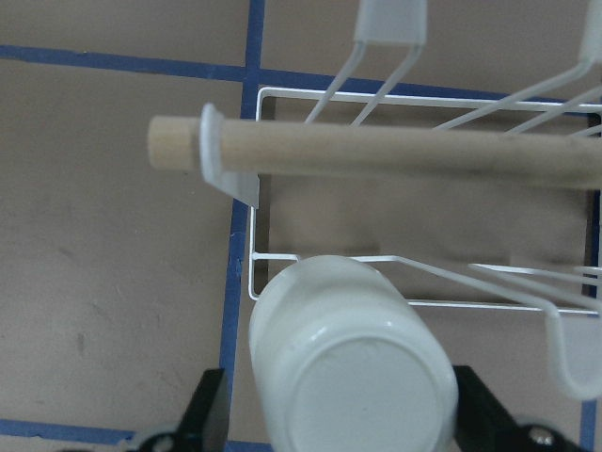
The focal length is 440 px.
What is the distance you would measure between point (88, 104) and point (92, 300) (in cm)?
12.7

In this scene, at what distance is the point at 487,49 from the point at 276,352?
0.254 metres

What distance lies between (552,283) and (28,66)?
1.208 feet

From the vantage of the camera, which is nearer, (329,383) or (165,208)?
(329,383)

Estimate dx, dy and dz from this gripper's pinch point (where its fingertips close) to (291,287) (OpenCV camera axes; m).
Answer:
(-0.016, -0.035, 0.004)

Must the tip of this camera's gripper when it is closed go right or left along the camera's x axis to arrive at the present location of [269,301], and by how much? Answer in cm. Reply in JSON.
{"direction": "left", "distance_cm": 2.5}

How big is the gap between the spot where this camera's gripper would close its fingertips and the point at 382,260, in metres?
0.134

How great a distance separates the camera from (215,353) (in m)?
0.281

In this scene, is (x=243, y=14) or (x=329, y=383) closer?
(x=329, y=383)

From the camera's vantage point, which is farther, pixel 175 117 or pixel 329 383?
pixel 175 117

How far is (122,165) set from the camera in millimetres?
282

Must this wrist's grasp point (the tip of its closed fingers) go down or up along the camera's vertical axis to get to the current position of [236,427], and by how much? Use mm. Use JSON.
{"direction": "down", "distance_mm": 71}

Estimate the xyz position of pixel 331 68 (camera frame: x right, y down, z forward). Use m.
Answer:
(0.019, -0.103, 0.285)

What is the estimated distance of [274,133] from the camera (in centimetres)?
10.8

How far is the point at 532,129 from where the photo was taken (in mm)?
286

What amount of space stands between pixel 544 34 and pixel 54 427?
1.342 ft

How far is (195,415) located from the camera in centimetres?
12.0

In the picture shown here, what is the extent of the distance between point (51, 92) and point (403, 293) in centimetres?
26.2

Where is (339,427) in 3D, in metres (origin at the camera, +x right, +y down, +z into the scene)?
(0.010, 0.057, 0.124)

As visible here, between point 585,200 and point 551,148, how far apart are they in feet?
0.709

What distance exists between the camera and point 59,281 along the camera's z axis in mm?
280

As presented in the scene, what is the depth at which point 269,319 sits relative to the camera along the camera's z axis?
15.6 cm

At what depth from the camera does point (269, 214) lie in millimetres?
282

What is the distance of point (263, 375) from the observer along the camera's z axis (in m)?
0.138

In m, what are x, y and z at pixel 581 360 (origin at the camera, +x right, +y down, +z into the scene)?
(0.082, 0.040, 0.128)
